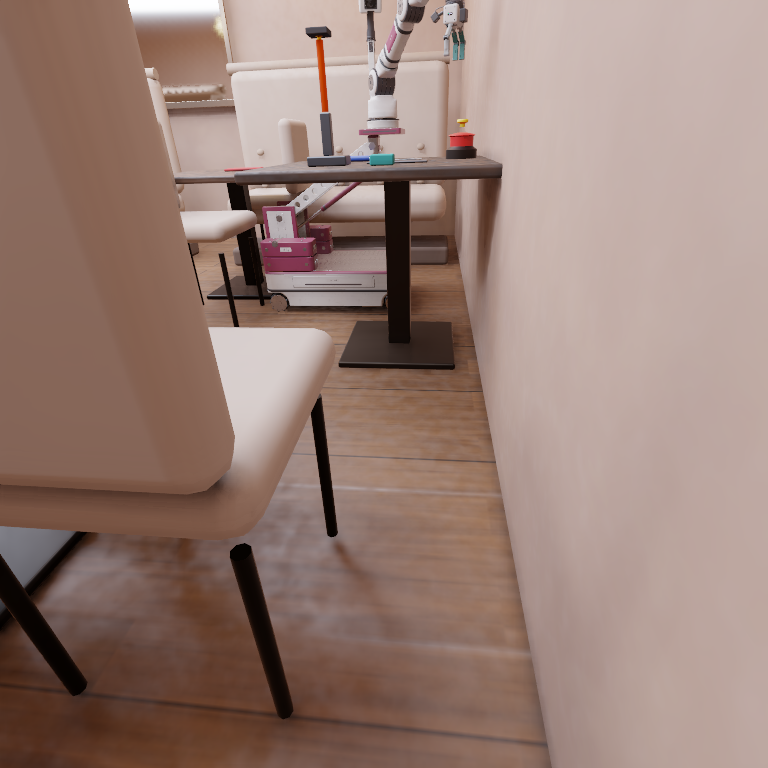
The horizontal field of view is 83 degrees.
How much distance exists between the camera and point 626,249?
451 millimetres

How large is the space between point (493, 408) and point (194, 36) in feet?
14.222

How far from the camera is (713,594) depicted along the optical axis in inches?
11.88

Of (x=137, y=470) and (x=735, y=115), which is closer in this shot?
(x=735, y=115)

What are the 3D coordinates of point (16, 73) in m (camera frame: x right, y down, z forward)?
(-0.205, -0.173, 0.242)

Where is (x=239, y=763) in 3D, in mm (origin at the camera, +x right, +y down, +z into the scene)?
(-229, 601, 687)

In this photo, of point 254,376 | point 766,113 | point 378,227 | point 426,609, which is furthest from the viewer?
point 378,227

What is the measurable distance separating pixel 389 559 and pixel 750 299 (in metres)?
0.899

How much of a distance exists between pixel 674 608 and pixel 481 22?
258.5cm

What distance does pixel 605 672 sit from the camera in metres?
0.479

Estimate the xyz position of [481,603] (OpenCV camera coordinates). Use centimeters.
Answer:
(20.4, 46.0, 90.9)

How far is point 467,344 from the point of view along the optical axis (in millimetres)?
2052

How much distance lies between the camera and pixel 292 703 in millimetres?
734

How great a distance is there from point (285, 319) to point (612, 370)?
2133 mm

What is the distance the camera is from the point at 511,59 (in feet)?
3.916

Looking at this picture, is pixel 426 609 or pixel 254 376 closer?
pixel 254 376

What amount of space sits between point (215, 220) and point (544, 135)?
66.37 inches

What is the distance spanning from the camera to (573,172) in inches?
24.86

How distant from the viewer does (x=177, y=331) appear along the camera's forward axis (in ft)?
1.108

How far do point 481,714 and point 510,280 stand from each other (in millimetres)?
932

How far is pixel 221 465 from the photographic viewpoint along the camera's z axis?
1.357 feet

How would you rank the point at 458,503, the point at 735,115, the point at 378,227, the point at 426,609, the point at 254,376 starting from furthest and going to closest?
the point at 378,227, the point at 458,503, the point at 426,609, the point at 254,376, the point at 735,115

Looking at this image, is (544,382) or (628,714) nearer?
(628,714)
